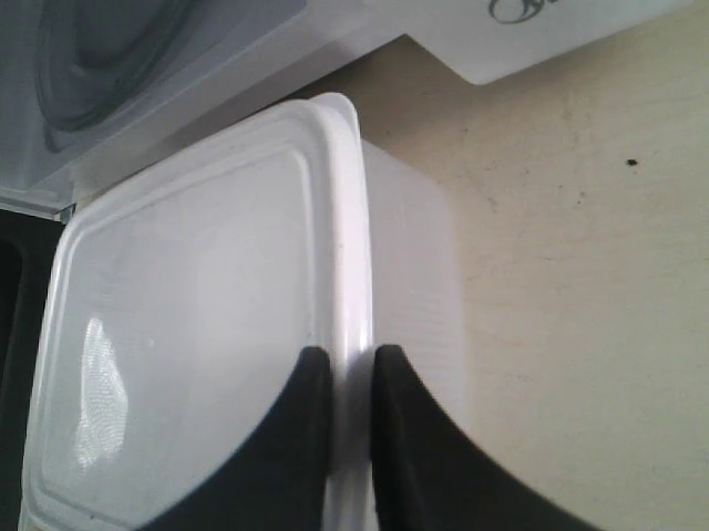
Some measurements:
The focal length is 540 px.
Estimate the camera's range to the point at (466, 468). Around 7.2 cm.
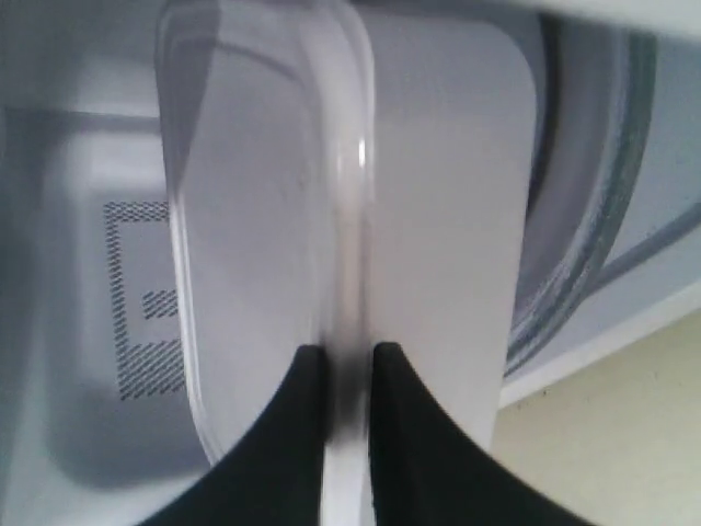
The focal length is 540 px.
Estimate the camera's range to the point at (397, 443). Around 7.9 cm.
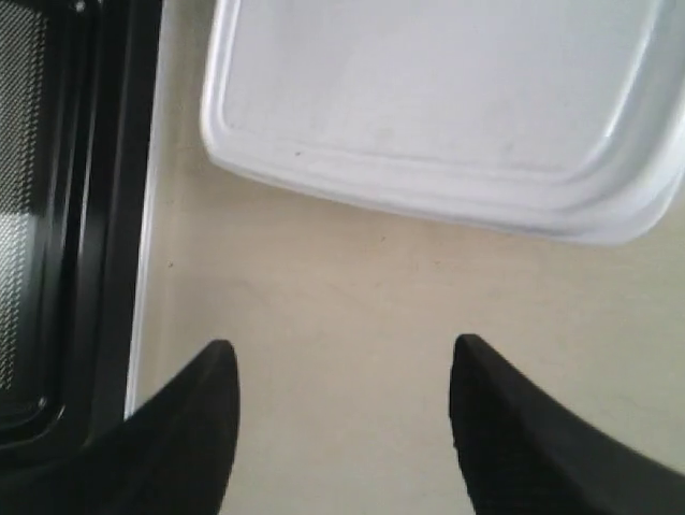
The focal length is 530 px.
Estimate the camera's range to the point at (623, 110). Around 12.4 cm.
